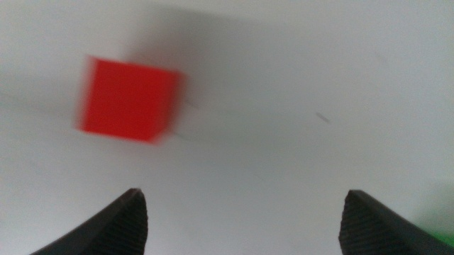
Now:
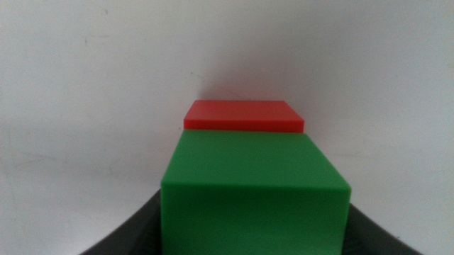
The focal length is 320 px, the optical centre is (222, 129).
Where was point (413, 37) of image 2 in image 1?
[261, 31]
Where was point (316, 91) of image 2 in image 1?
[195, 62]
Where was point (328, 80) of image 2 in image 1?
[204, 55]
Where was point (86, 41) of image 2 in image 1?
[39, 11]
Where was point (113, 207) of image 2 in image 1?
[45, 134]
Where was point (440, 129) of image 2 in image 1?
[279, 97]
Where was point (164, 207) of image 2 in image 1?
on the gripper
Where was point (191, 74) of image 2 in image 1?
[109, 40]
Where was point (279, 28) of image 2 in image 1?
[172, 15]
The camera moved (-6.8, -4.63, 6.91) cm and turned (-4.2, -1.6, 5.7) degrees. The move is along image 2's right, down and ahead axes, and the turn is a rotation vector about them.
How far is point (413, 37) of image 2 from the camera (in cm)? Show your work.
Match in image 1: (261, 31)
Lens distortion: small
With the camera's turn undone = (261, 31) rotated by (4.2, 1.6, -5.7) degrees = (260, 0)
Parallax in x = 260 - 413 = -153 px
Pixels from centre = 260 - 222 = 38 px
Depth = (focal length × move right - pixels from centre × move ahead) / parallax = (320 × (-6.8) - 38 × 6.91) / (-153) = (-2176 - 262.58) / (-153) = -2438.58 / (-153) = 15.9 cm
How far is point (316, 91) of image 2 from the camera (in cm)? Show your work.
Match in image 1: (195, 62)
Lens distortion: small
With the camera's turn undone = (195, 62) rotated by (4.2, 1.6, -5.7) degrees = (196, 40)
Parallax in x = 196 - 316 = -120 px
Pixels from centre = 196 - 222 = -26 px
Depth = (focal length × move right - pixels from centre × move ahead) / parallax = (320 × (-6.8) - (-26) × 6.91) / (-120) = (-2176 - (-179.66)) / (-120) = -1996.34 / (-120) = 16.6 cm
